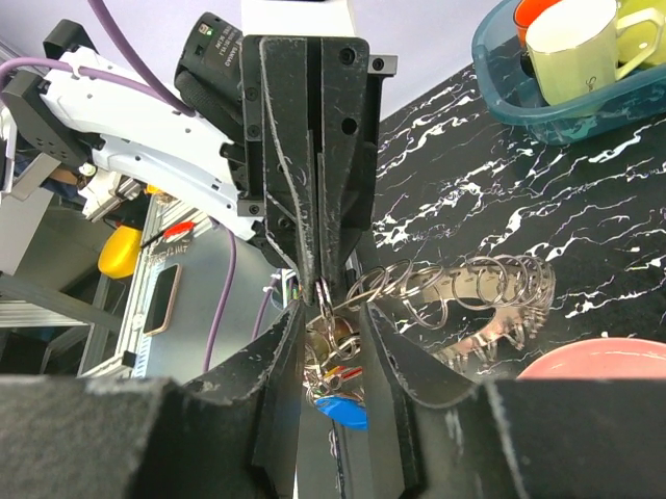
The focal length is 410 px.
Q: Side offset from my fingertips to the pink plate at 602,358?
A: Right: 0.232 m
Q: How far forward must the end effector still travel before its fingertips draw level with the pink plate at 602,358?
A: Around 0.074 m
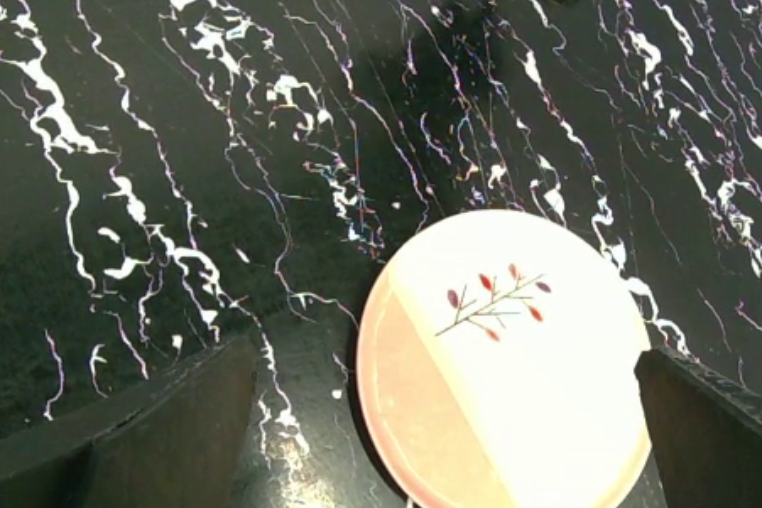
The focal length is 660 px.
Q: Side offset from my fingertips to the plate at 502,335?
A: Right: 0.029 m
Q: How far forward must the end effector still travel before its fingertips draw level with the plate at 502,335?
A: Around 0.158 m
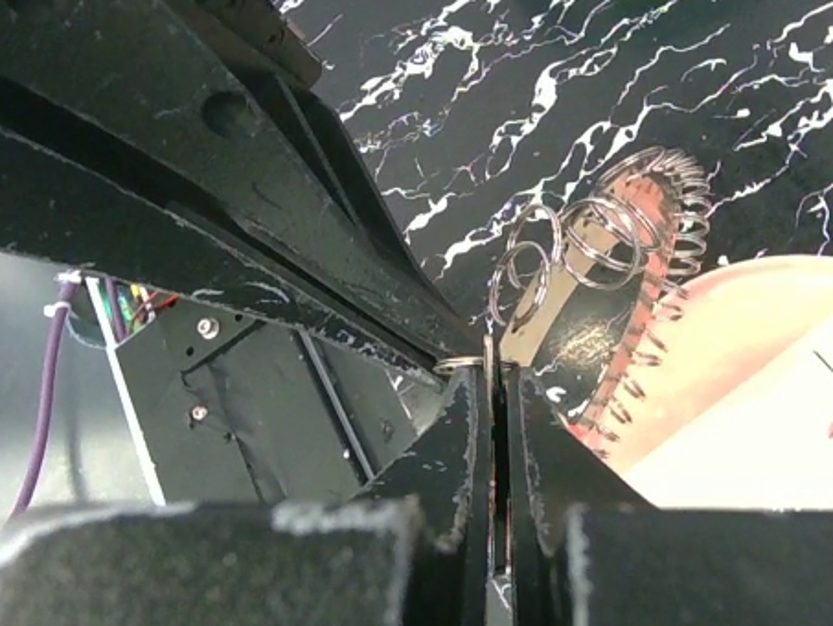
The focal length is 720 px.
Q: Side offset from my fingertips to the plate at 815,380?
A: Right: 0.153 m
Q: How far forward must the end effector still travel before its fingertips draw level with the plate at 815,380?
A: Around 0.110 m
